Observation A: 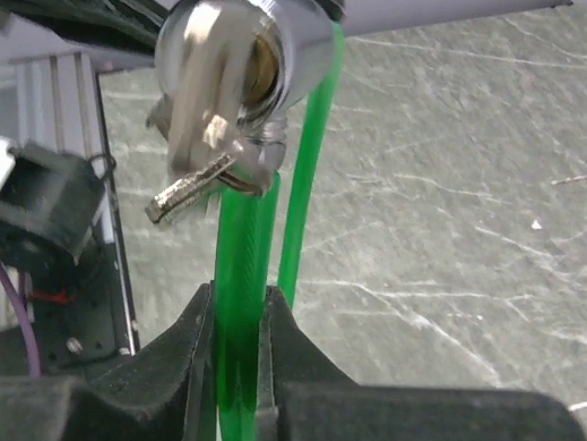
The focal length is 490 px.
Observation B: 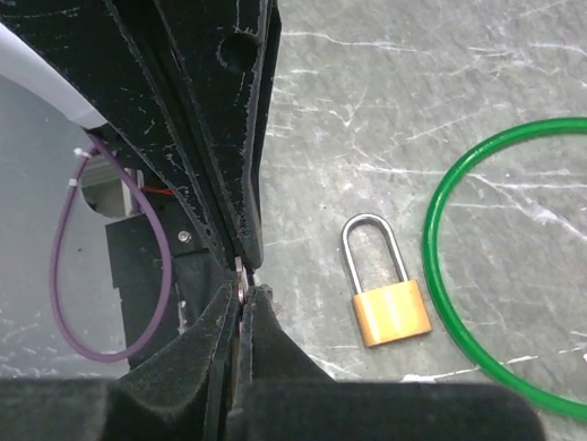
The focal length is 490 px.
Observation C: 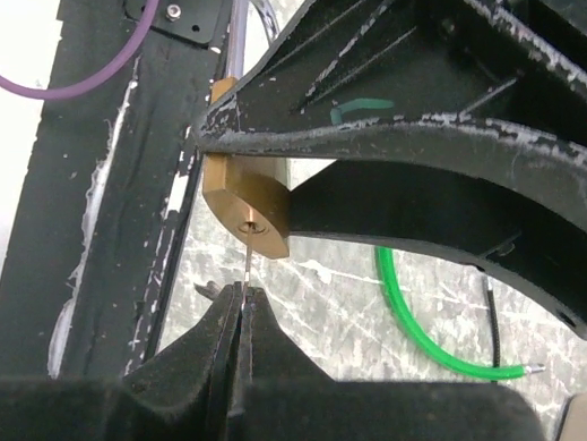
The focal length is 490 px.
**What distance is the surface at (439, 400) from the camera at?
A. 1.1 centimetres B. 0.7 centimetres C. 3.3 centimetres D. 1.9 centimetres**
C.

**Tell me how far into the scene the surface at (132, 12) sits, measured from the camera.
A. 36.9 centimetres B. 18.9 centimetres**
A.

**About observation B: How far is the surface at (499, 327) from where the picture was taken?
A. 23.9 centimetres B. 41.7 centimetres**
B.

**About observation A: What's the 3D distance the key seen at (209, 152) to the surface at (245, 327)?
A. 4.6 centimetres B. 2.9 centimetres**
A.

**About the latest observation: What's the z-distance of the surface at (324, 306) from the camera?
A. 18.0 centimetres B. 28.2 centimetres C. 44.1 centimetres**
C.

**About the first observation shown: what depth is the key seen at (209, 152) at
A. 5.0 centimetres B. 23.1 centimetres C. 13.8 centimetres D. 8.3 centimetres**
D.

